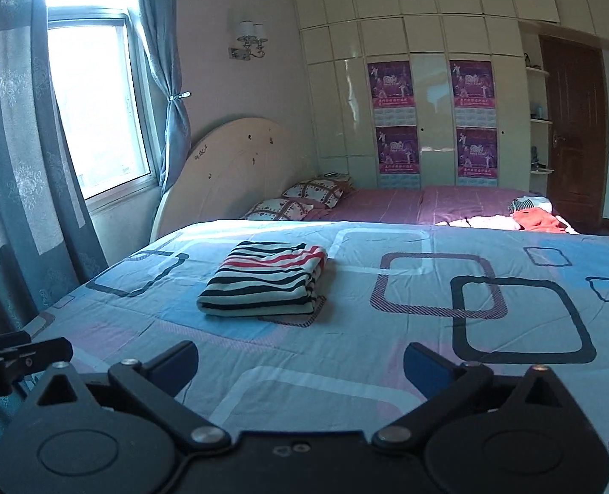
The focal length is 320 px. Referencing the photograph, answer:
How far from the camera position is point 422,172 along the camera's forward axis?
2846 millimetres

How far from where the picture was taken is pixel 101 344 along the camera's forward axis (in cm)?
51.9

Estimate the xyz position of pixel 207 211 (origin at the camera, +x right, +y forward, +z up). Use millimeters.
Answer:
(-527, 1668, 200)

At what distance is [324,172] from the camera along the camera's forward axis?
3.207 metres

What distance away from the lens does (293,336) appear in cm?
49.9

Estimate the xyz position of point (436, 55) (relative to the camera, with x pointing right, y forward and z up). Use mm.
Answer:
(1178, 2316, 1757)

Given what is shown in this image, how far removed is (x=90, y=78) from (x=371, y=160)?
99.04 inches

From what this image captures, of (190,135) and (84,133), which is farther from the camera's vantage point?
(190,135)

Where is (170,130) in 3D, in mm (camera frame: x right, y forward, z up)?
(-641, 1364, 572)

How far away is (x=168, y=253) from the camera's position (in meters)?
0.925

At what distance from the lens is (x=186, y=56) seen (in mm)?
1493

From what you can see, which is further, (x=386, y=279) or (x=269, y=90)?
(x=269, y=90)

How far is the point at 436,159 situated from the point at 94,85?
2742 mm

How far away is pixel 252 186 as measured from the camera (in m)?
2.046

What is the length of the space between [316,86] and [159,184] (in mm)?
2059

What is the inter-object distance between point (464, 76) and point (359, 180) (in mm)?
1498

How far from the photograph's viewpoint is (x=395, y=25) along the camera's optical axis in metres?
2.319

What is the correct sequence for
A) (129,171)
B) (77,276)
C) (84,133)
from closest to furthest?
(77,276) < (84,133) < (129,171)

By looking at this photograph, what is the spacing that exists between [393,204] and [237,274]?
168.7cm

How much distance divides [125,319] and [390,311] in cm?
54.4

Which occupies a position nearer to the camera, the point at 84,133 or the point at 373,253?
the point at 373,253

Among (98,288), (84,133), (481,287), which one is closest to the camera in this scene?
(481,287)

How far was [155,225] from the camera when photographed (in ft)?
4.473
